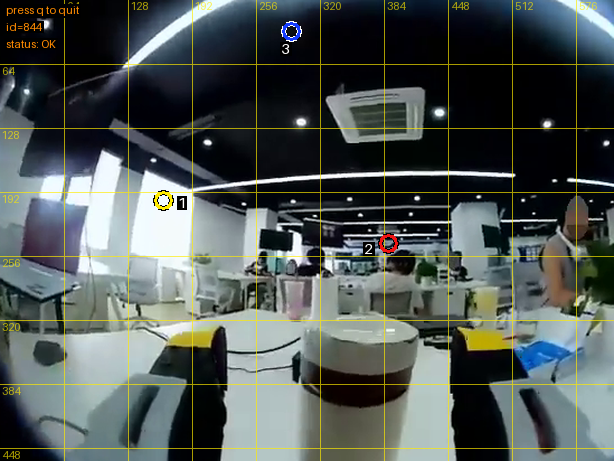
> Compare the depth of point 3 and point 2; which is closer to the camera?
Point 3.
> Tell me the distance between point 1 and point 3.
About 4.14m.
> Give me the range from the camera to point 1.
About 4.34m.
